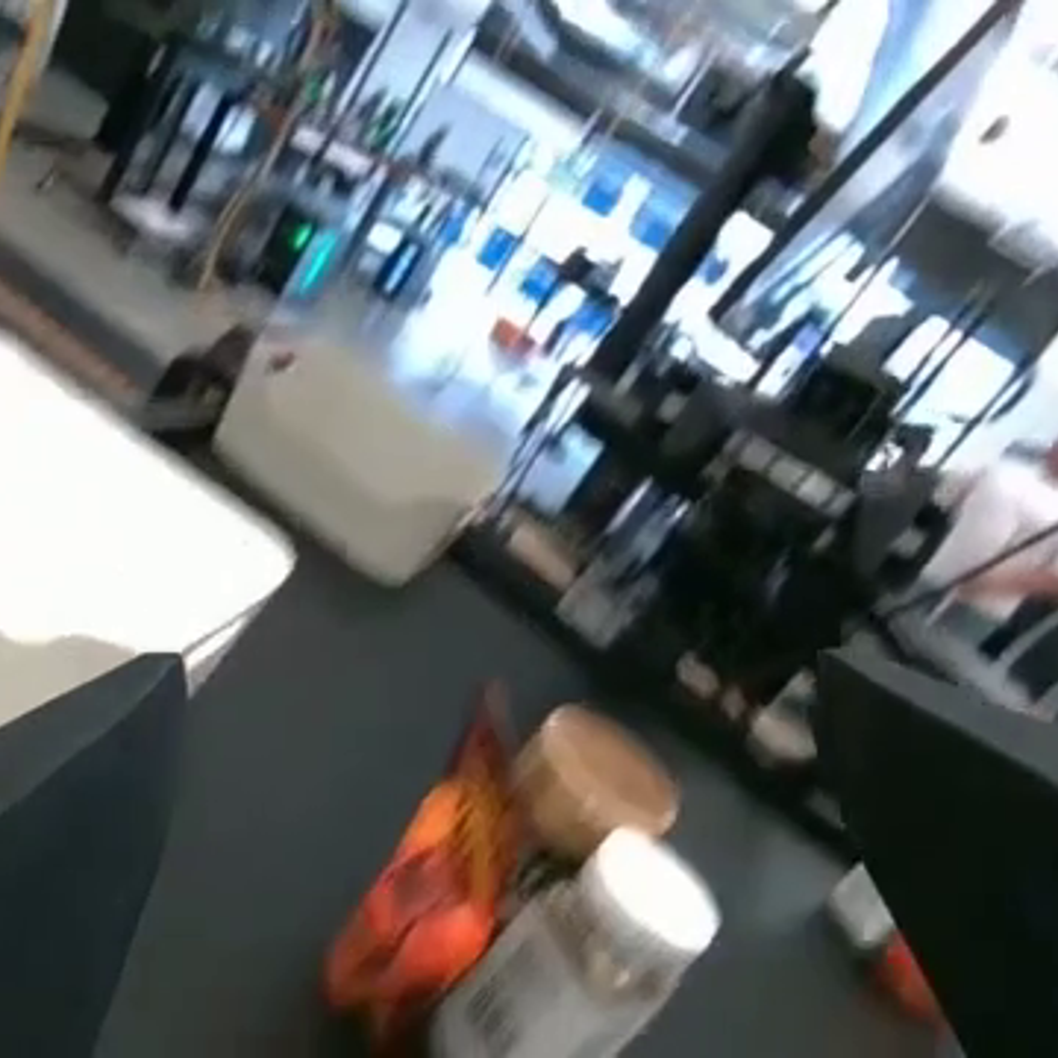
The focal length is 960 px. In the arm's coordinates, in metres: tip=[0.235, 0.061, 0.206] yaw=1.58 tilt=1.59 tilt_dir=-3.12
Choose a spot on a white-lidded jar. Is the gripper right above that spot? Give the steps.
White-lidded jar: pixel (574, 980)
Where the gripper would land: below the picture
Offset right in the picture: about 0.129 m
Offset up in the picture: about 0.144 m
Picture right, in the arm's axes = (cos(yaw), sin(yaw)) = (cos(1.58), sin(1.58)) = (-0.009, 1.000)
Picture up, in the arm's axes = (-sin(yaw), cos(yaw)) = (-1.000, -0.009)
Move = offset right * picture right + offset up * picture up = 0.129 * (-0.009, 1.000) + 0.144 * (-1.000, -0.009) = (-0.145, 0.128) m
Goal = tip + move = (0.235, 0.061) + (-0.145, 0.128) = (0.090, 0.189) m
Length of the move = sqrt((-0.145)^2 + 0.128^2) = 0.193 m
Lined up (within 0.02 m)? 0.193 >= 0.02, so no
